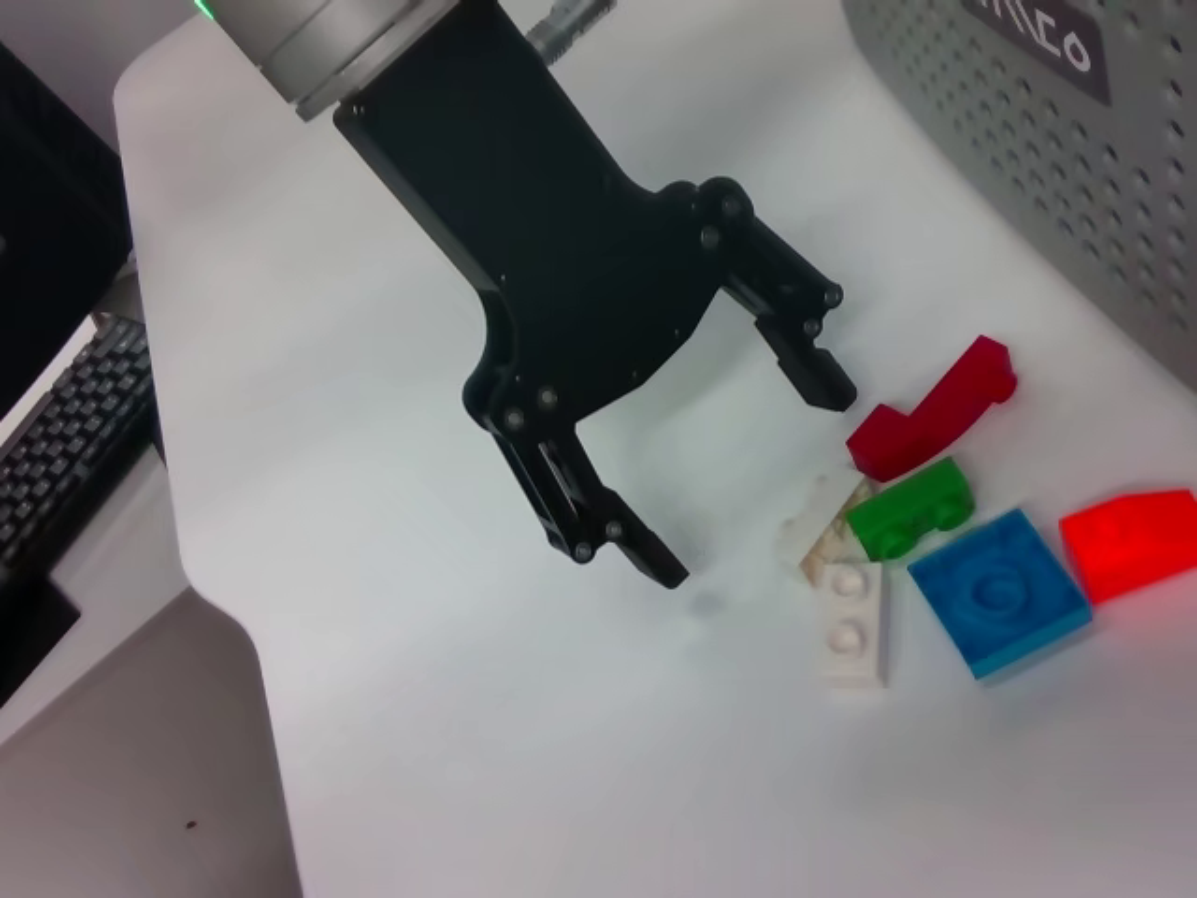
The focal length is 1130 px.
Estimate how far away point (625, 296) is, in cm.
26.6
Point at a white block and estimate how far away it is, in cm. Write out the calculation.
Location: (850, 593)
Edge pixels: (850, 564), (850, 687)
Apparent size = 687 - 564 = 123 px
Physical size ~ 3.3 cm
Distance = focal length * physical size / apparent size = 1130 * 3.3 / 123 = 30.3 cm
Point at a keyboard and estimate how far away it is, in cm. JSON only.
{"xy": [88, 429], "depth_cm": 82.6}
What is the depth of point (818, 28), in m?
0.428
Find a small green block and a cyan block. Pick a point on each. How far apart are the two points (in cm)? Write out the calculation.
Small green block: pixel (932, 500), depth ~ 29.7 cm
Cyan block: pixel (995, 584), depth ~ 28.0 cm
Difference across the image ~ 2.3 cm
Depth difference = 29.7 - 28.0 = 1.7 cm
Total distance = sqrt(difference across the image**2 + depth difference**2) = sqrt(2.3**2 + 1.7**2) = 2.9 cm
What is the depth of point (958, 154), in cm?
33.9
